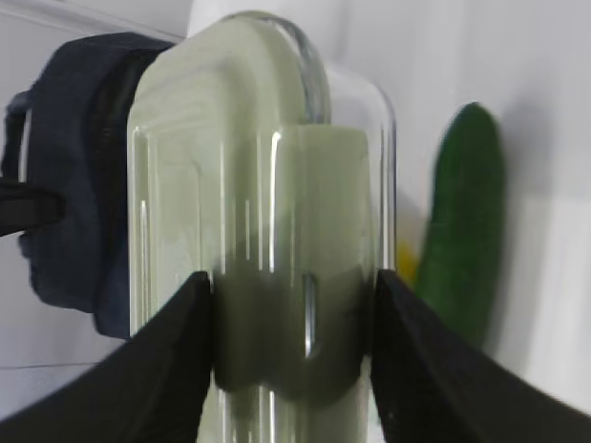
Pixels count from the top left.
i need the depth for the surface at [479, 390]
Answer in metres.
0.070
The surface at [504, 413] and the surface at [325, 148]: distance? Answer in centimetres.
5.4
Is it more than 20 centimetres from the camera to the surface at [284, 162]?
No
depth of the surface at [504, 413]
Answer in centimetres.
6.4
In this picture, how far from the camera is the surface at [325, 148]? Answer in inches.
3.6
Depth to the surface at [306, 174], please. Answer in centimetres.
9.2
